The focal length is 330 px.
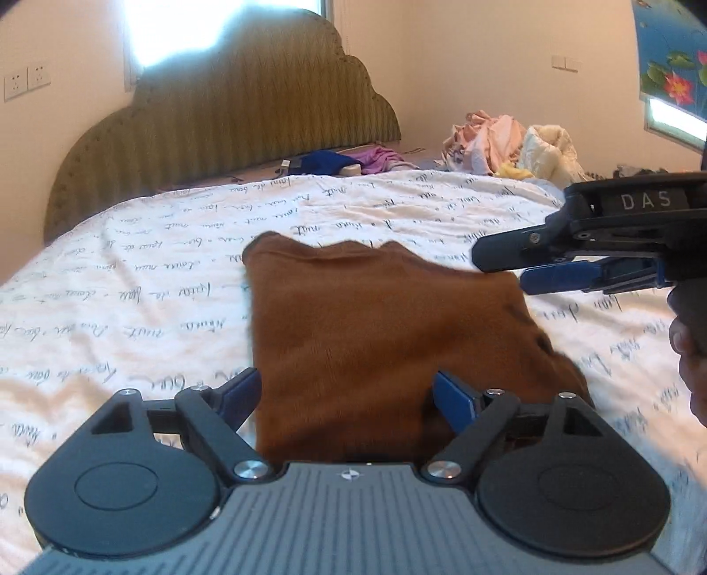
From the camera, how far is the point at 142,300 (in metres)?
0.29

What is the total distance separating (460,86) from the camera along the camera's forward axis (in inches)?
68.17

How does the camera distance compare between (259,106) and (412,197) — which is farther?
(259,106)

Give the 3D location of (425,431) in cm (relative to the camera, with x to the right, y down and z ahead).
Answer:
(3.4, 6.0, 13.6)

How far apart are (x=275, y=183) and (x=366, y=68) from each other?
5.037 feet

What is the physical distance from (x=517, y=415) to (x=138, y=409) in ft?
0.36

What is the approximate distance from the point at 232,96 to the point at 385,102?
1166 millimetres

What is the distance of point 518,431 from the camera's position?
0.09m

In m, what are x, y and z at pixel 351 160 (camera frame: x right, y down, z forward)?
(0.008, -0.453, 1.026)

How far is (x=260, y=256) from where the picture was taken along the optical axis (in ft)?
1.01

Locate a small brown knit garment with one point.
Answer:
(376, 327)

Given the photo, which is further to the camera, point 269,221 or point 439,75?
point 439,75

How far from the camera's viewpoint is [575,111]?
136.7 cm

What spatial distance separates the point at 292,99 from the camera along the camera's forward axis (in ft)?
4.12

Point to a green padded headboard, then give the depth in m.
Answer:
[230,120], 1.052 m

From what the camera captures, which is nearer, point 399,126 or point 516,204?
point 516,204

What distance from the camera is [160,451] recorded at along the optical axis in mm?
59

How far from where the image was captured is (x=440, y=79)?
1.78 metres

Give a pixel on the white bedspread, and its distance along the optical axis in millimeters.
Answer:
[133, 283], 306 millimeters

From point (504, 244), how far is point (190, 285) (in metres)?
0.30
